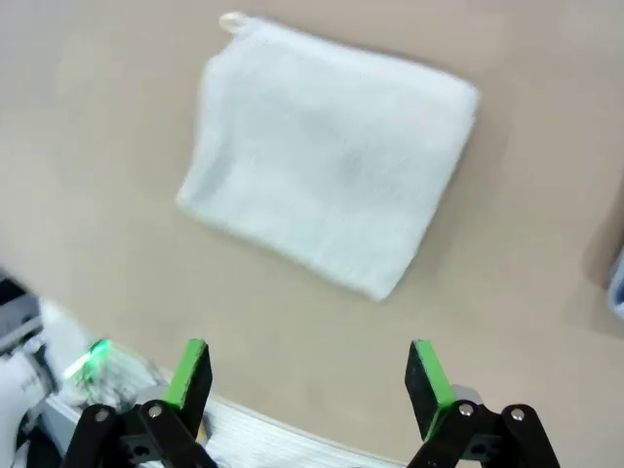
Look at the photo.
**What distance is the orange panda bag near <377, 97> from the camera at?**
not in the image

**Please report the distance between the lens and the point at <337, 319>.**
approx. 30 centimetres

**Is it the case that the point at <160, 402> is closer to the camera than the folded cream-white towel near <327, 166>? Yes or no?**
yes

